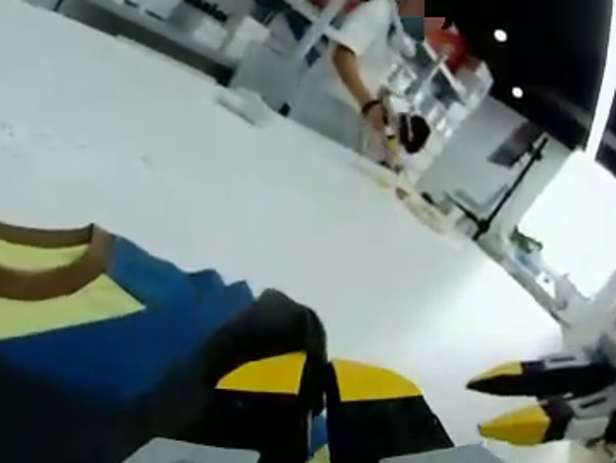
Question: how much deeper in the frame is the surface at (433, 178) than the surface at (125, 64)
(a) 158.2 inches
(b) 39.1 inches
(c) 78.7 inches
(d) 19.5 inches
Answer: a

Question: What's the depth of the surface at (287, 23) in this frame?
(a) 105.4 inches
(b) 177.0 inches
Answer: a

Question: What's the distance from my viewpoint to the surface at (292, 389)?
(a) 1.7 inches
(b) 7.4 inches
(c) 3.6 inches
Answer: c

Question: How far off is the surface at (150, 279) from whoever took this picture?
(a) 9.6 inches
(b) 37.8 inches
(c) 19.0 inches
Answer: a

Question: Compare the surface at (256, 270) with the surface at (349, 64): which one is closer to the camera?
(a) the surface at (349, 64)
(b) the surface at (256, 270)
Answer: b

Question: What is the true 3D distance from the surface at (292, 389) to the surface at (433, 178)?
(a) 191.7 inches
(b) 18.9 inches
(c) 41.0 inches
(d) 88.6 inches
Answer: a

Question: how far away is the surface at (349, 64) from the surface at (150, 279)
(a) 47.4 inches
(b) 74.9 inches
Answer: a

